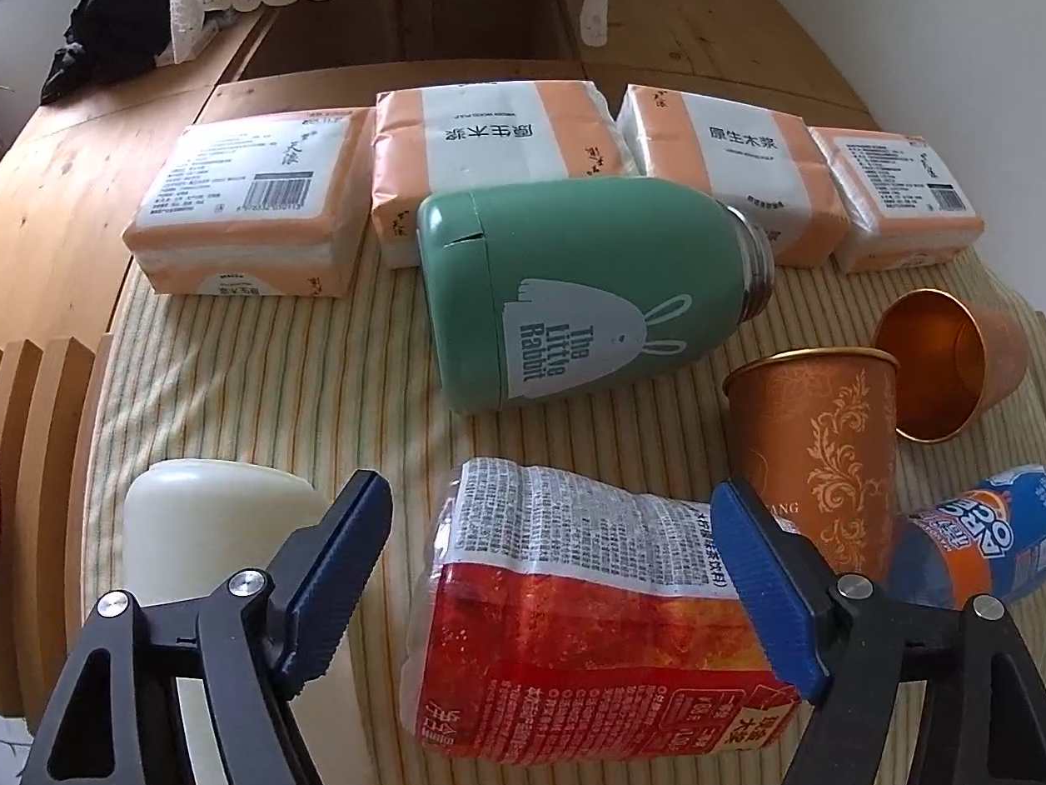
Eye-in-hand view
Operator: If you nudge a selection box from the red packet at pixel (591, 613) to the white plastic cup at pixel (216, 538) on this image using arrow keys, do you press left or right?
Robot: Left.
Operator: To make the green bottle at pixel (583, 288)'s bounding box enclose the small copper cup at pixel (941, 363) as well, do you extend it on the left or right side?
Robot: Right.
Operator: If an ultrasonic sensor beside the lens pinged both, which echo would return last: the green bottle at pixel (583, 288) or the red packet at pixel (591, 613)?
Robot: The green bottle.
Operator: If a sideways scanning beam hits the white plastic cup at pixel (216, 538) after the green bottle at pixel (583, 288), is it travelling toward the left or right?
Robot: Left.
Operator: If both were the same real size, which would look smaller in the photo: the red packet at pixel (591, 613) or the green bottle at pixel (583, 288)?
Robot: The green bottle.
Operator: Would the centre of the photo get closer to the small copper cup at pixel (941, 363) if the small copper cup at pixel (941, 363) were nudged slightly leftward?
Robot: Yes.
